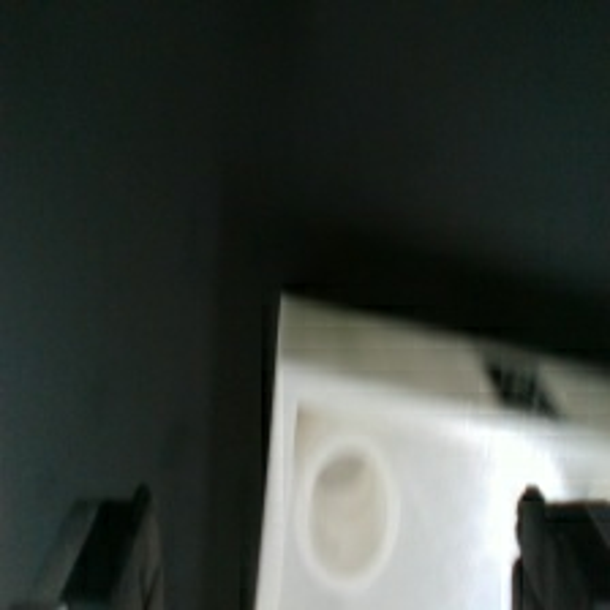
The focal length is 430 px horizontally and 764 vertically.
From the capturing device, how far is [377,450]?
16.2cm

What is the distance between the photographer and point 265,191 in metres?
0.14

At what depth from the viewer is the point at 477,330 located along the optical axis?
156 mm

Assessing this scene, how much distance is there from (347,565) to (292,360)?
65 millimetres

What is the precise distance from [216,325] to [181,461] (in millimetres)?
35

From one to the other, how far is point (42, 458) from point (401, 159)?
5.75 inches

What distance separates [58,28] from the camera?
0.13 meters

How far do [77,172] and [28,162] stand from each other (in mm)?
16

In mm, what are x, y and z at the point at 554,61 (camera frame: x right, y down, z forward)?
(78, -43, 138)

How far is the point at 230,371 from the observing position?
6.21 inches

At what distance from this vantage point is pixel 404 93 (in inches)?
5.47

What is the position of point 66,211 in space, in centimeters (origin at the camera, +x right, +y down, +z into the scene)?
(-8.1, -1.7, 14.5)

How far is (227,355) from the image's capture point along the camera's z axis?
15.7 cm

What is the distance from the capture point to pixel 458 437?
165 millimetres

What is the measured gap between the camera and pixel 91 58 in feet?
0.45

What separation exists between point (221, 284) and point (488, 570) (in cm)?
12.6

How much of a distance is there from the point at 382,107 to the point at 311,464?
0.252 feet

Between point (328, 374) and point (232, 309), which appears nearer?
point (328, 374)

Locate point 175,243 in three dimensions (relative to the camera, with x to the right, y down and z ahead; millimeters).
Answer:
(-46, -11, 148)

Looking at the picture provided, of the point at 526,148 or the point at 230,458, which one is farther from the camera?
the point at 230,458
